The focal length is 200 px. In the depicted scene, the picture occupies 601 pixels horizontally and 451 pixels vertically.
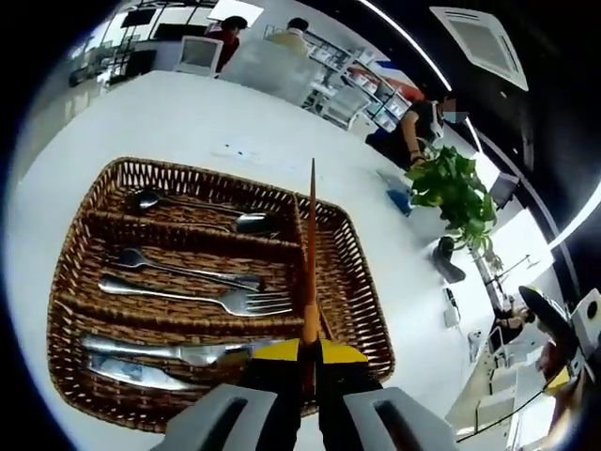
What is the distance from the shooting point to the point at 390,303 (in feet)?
1.075

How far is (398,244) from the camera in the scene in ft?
1.555

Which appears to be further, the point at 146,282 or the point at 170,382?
the point at 146,282

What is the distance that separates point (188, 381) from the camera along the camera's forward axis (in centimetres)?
11.4

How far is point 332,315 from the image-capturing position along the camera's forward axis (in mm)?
241

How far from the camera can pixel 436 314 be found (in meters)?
0.409

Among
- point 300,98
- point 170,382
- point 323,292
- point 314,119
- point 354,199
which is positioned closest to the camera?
point 170,382

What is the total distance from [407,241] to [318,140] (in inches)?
16.62

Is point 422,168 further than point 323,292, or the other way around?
point 422,168

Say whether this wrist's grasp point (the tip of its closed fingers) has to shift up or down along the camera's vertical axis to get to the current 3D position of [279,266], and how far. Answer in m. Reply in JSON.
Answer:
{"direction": "up", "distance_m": 0.022}

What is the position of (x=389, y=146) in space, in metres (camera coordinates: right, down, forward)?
(0.571, -0.713, 1.251)

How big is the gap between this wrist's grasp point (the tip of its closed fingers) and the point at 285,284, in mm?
105

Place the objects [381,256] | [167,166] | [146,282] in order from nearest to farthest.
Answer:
[146,282]
[167,166]
[381,256]

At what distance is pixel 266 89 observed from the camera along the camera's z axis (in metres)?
0.779

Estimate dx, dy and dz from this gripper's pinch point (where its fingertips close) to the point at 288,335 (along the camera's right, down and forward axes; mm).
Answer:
(-21, 46, 65)

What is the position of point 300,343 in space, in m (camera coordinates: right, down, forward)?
(-0.006, 0.056, 0.100)

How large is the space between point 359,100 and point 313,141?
223.0cm

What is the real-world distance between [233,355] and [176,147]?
326 mm

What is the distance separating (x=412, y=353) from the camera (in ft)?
0.946

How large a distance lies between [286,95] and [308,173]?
0.754 meters

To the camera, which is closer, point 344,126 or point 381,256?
point 381,256

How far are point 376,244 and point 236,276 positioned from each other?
11.99 inches

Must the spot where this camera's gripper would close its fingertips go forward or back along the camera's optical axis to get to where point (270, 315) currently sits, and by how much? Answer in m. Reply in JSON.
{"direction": "forward", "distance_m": 0.069}

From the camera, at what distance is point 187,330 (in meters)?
0.136

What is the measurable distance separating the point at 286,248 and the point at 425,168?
1.713ft

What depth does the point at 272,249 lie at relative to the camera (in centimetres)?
21.6

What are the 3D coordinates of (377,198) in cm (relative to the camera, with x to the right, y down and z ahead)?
(19.8, -13.4, 56.4)
